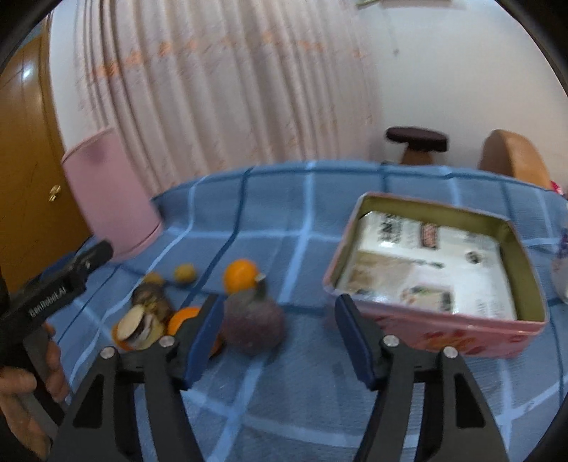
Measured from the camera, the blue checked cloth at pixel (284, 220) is 11.5 inches away.
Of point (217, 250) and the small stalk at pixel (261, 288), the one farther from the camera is point (217, 250).
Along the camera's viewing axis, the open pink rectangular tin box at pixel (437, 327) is 4.1 inches out.
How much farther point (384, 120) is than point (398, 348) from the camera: 74.0 inches.
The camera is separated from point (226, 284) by 8.0 inches.
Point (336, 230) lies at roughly 10.4 inches from the camera.
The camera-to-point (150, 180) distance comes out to 32.7 inches.
